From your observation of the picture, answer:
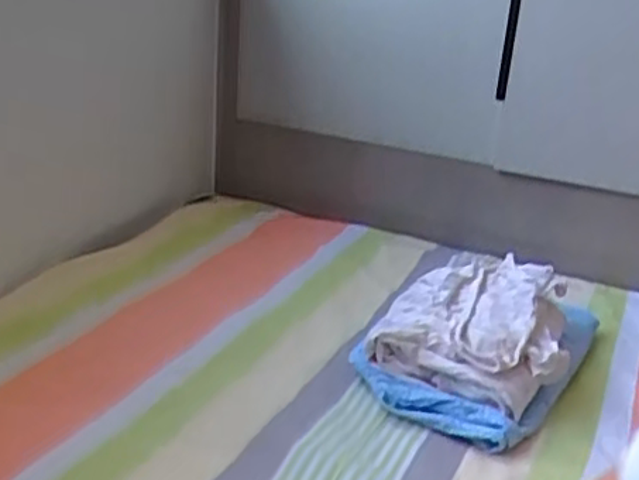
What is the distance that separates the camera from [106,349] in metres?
0.97

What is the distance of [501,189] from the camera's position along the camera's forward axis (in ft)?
4.13

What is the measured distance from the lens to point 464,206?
4.177ft

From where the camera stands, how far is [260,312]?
3.378 ft

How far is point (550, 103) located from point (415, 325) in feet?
1.74

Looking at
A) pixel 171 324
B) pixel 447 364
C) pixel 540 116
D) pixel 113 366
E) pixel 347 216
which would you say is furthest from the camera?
pixel 347 216

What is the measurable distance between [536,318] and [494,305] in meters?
0.05

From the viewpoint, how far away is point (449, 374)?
0.85m

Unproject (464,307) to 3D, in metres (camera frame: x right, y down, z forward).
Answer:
(0.164, 0.076, 0.906)

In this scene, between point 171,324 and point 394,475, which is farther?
point 171,324

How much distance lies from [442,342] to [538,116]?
0.54m

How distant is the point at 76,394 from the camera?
94.2 centimetres

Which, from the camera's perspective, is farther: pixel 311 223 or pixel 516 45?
pixel 311 223

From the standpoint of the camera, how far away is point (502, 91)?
1230mm

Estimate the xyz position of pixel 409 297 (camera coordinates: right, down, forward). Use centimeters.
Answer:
(10.7, 6.8, 95.2)

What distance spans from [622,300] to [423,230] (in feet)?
1.06

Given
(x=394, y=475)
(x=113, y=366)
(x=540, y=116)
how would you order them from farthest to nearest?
(x=540, y=116), (x=113, y=366), (x=394, y=475)

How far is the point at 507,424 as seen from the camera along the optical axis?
0.80m

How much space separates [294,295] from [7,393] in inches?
15.37

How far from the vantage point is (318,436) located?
795 mm

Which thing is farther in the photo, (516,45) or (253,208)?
(253,208)

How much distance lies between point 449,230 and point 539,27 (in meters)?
0.34

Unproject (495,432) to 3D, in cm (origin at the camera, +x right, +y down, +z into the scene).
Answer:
(17.4, 19.0, 79.4)
